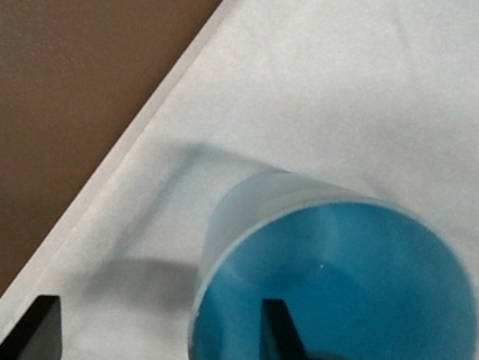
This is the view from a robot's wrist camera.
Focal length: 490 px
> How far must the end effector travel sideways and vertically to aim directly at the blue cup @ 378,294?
right by 75 mm and up by 11 mm
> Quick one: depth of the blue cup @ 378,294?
about 168 mm
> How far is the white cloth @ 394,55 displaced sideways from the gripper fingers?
right by 95 mm
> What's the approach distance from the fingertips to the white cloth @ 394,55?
about 47 mm
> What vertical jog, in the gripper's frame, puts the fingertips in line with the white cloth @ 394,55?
up by 97 mm
